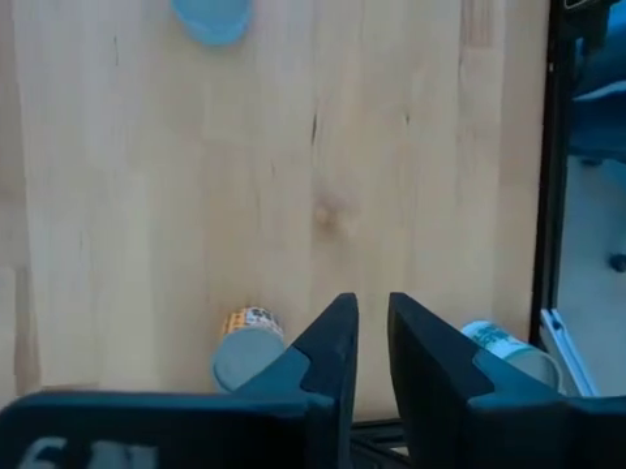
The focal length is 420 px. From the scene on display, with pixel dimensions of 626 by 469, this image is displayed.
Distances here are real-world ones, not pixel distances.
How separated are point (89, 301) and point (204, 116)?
0.190 meters

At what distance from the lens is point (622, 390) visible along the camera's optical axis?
1474 millimetres

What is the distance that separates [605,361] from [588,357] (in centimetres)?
7.6

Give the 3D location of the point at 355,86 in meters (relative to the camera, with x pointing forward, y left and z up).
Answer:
(0.386, -0.039, 0.135)

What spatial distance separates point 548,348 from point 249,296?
0.313 m

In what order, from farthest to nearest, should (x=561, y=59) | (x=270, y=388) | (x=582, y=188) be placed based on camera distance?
(x=582, y=188) → (x=561, y=59) → (x=270, y=388)

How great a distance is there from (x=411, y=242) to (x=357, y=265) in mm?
57

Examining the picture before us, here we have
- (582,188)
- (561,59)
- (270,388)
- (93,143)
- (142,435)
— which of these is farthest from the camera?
(582,188)

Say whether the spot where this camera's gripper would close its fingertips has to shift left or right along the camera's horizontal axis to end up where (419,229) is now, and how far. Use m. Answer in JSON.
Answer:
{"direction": "right", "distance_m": 0.089}

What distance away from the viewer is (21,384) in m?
0.373

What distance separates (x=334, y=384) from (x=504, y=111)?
421 millimetres

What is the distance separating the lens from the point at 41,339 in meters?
0.371

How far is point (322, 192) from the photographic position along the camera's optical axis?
393mm

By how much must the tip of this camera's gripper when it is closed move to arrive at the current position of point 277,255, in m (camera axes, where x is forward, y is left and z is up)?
(0.284, 0.048, 0.000)

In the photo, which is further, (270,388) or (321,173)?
(321,173)

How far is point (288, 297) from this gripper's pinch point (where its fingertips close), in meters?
0.295

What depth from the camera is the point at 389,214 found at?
404 mm

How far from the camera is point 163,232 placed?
0.376 m

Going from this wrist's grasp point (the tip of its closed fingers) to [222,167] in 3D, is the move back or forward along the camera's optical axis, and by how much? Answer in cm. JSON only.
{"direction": "forward", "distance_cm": 26.9}

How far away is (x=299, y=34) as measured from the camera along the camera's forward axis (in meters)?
0.374

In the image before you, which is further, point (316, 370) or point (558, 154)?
point (558, 154)

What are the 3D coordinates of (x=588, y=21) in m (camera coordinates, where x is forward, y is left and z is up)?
(0.378, -0.255, 0.198)

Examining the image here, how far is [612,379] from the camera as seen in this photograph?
1.460 meters

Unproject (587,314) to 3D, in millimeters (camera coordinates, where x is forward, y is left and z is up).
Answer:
(1411, -953, -278)

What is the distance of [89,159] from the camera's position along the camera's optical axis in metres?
0.361

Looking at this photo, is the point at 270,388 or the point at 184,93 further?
the point at 184,93

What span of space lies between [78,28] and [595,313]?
5.401 feet
